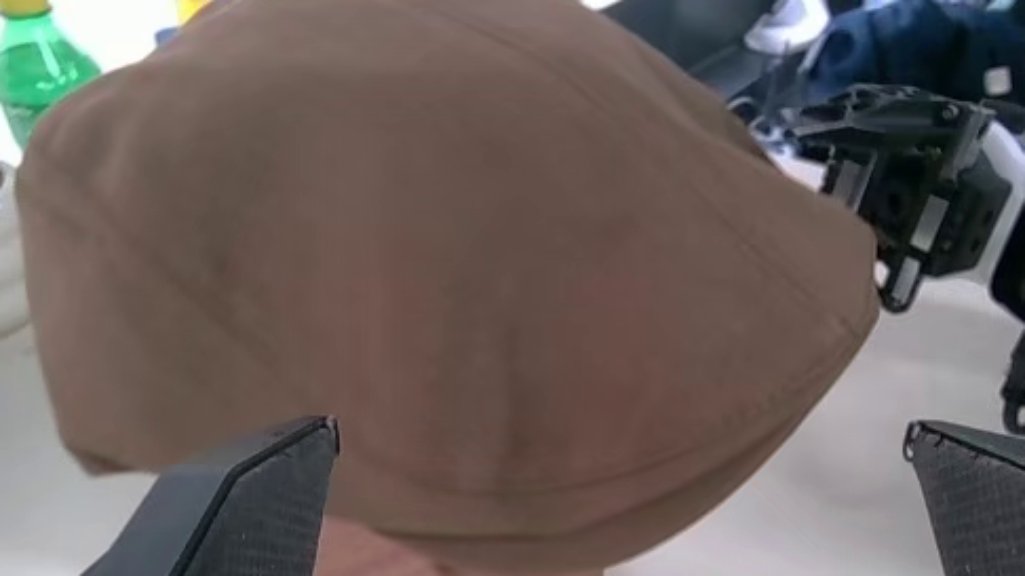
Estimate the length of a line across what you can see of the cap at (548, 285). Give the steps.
Real size ≈ 21.2 cm
Edge pixels: (28, 149), (846, 363)
Size in pixels = √((846 − 28)² + (363 − 149)²) = 846 px
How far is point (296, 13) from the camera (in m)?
0.216
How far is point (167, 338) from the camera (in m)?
0.201
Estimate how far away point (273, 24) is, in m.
0.214
